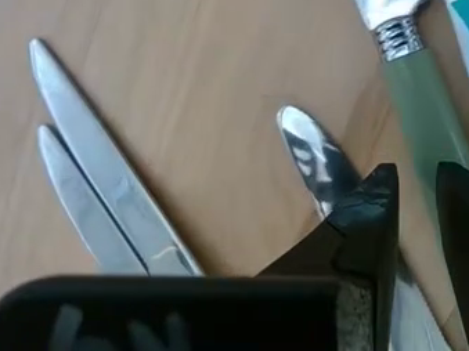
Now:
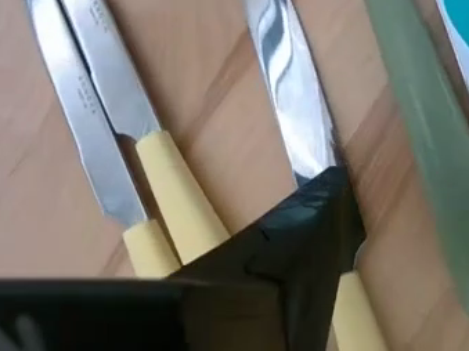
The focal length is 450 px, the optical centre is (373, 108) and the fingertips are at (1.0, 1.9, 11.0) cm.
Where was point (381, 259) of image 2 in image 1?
out of view
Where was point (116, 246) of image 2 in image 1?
out of view
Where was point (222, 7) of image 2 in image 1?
[277, 181]
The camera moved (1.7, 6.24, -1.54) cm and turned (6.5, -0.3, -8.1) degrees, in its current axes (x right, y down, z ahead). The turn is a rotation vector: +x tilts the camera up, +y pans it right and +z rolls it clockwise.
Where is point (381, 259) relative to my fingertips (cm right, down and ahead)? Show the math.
Same point in image 1: out of view, so can't triangulate
Depth ≈ 12.4 cm
Right of the camera = (x - centre x) × depth / focal length = (381 - 373) × 12.4 / 450 = 0.2 cm
Down from the camera = (y - centre y) × depth / focal length = (259 - 108) × 12.4 / 450 = 4.2 cm
Offset = (right, down, depth) - fingertips = (0.2, 4.2, 12.4) - (1.0, 1.9, 11.0) = (-0.8, 2.3, 1.4) cm
Would the fingertips close on that exact spot? no
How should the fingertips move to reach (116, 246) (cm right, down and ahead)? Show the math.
Same point in image 1: out of view, so can't triangulate
Depth ≈ 14.0 cm
Right of the camera = (x - centre x) × depth / focal length = (116 - 373) × 14.0 / 450 = -8.0 cm
Down from the camera = (y - centre y) × depth / focal length = (246 - 108) × 14.0 / 450 = 4.3 cm
Offset = (right, down, depth) - fingertips = (-8.0, 4.3, 14.0) - (1.0, 1.9, 11.0) = (-9.0, 2.4, 3.0) cm
Would the fingertips close on that exact spot? no
